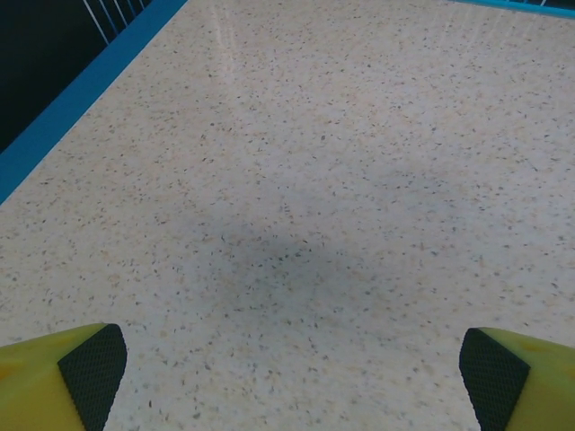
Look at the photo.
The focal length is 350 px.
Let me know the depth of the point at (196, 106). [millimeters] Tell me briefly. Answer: The point at (196, 106) is at a depth of 329 mm.
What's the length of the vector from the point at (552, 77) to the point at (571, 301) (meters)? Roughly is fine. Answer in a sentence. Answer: The segment joining the point at (552, 77) and the point at (571, 301) has a length of 0.22 m.
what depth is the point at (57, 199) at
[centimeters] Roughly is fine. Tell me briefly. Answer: The point at (57, 199) sits 28 cm from the camera.
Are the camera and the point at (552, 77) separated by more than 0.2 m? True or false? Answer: True.
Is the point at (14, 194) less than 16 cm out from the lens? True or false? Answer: False.
